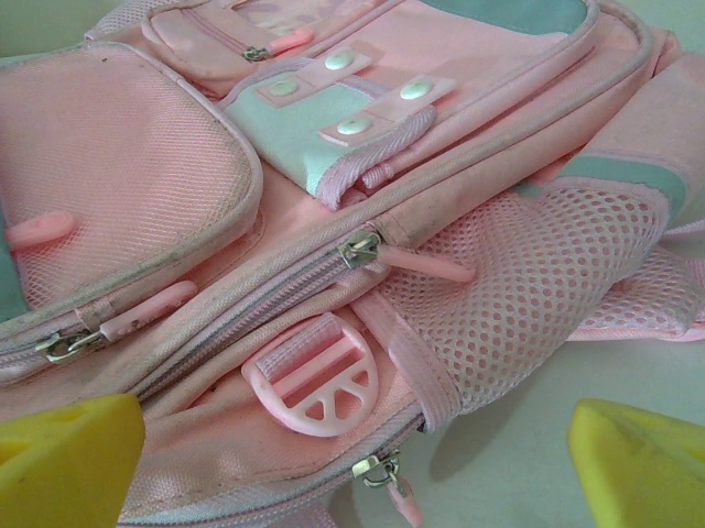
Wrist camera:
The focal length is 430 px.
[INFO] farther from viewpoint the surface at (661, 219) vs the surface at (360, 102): the surface at (360, 102)
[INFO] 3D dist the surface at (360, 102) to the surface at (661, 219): 121 millimeters
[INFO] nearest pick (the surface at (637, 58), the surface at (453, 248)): the surface at (453, 248)
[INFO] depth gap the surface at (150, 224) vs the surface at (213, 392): 23 millimeters
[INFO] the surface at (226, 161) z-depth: 164 millimeters
